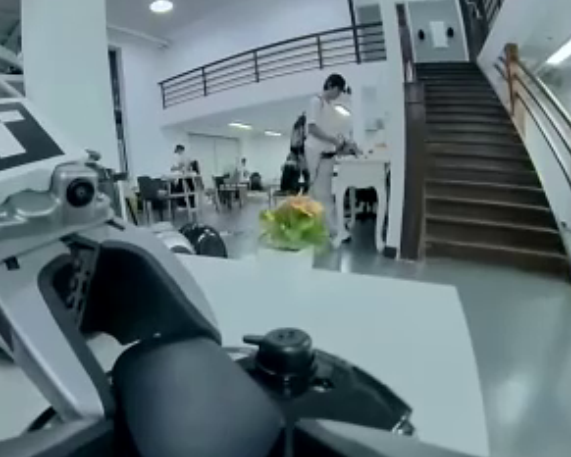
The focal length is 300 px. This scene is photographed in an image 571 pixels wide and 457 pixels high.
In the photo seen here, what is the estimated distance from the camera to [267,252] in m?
0.438

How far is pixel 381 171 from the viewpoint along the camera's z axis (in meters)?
2.497

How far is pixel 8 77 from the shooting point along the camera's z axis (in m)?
0.753

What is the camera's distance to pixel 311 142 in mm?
2901

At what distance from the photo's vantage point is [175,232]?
133.3 cm

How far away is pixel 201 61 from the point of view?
6.713 metres

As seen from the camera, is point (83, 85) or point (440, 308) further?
point (83, 85)

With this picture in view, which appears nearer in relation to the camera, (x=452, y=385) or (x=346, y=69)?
(x=452, y=385)

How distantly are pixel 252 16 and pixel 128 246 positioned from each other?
25.464ft

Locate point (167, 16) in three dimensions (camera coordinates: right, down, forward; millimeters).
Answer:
(-2471, -5222, 6099)

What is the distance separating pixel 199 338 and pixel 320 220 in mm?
305

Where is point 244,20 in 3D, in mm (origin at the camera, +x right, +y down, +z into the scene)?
(-689, -4814, 6265)

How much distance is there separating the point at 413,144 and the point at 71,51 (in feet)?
7.066

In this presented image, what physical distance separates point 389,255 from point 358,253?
0.255 m

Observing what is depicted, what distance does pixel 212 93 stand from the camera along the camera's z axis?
21.922 feet

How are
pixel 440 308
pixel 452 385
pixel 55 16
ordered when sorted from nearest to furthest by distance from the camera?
pixel 452 385 < pixel 440 308 < pixel 55 16

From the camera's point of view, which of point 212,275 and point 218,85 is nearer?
point 212,275

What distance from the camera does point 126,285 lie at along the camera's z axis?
16.3 centimetres

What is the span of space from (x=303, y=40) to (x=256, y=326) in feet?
23.403

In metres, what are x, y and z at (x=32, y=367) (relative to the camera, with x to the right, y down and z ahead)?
(-0.104, 0.058, 0.085)

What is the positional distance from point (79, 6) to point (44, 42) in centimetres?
20.1

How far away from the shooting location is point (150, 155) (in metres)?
6.478

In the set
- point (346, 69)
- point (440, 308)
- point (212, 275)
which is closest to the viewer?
point (440, 308)
